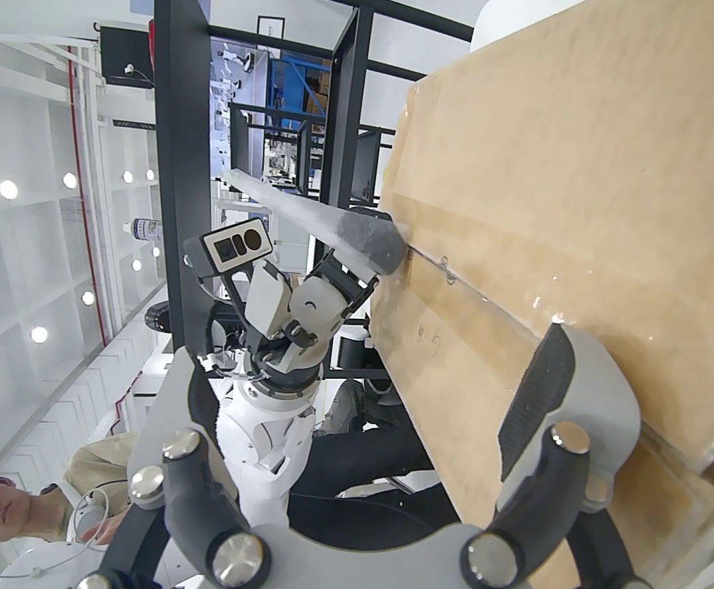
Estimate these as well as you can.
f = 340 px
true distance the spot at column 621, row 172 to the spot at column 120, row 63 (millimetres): 4310
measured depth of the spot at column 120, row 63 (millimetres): 3166
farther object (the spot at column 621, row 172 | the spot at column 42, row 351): spot at column 42, row 351
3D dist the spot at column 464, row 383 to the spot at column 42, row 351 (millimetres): 5807
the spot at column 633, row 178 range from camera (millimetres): 84
